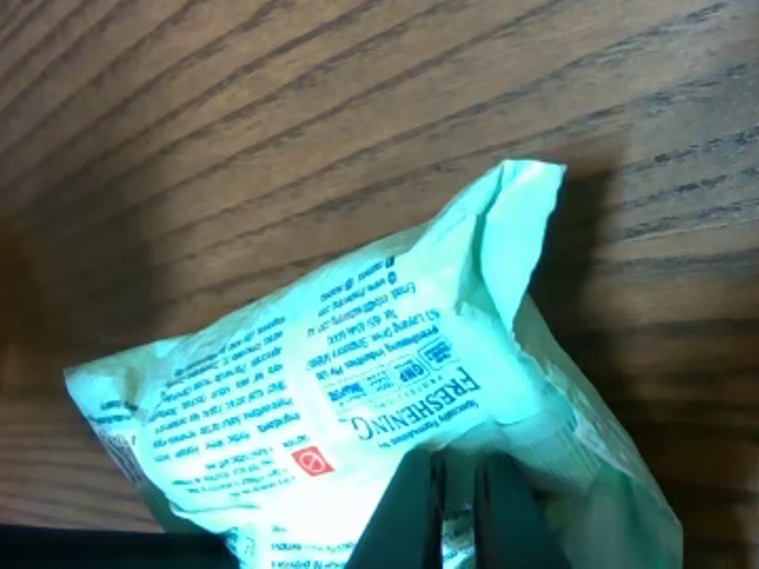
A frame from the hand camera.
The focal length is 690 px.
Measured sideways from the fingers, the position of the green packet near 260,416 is 3 centimetres left.
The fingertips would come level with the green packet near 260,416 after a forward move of 1 centimetre.
